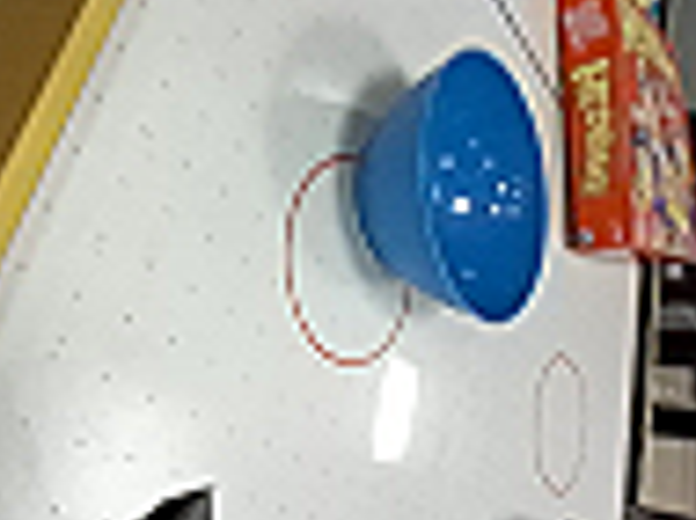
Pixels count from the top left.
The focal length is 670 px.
Please estimate how far the surface at (641, 25) lies from the blue bowl at (457, 186). (Unit: meters) -> Approx. 0.390 m.
How far are the surface at (201, 54) and the red board-game box at (626, 120) from each other? (Unit: meters) -> Approx. 0.467 m.
Which one is more distant from the lens: the red board-game box at (626, 120) or the surface at (479, 487)? -> The red board-game box at (626, 120).
Depth estimate for the blue bowl at (457, 186), please. (Unit: meters) -> Approx. 0.462 m.
distance camera the surface at (641, 25)
(Unit: meters) -> Approx. 0.709 m.
